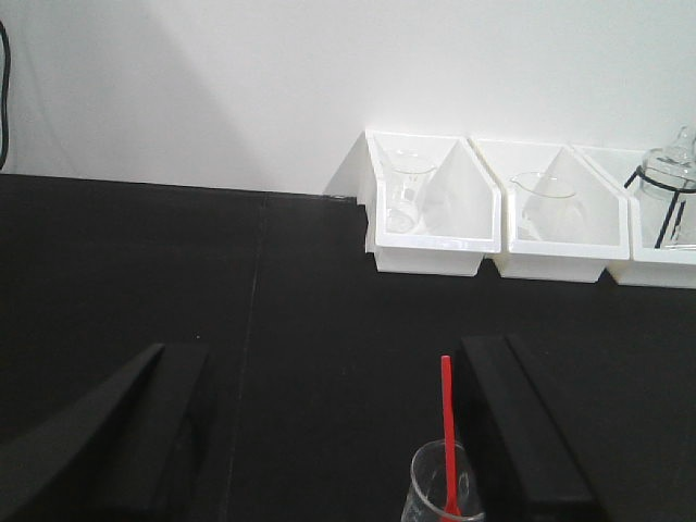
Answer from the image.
Please tell me the depth of the point at (286, 65) as seen from the camera.
=> 73.8 cm
Which of the two, the point at (277, 408) or the point at (333, 493), is further from the camera?
=> The point at (277, 408)
Which is the far one, the point at (258, 258) or the point at (410, 382)?
=> The point at (258, 258)
Would you say the point at (61, 188) sits under 170 cm away from the camera? True or false?
=> True
Please determine how far apart the point at (333, 493) and the point at (277, 408) are.
=> 9.2 cm
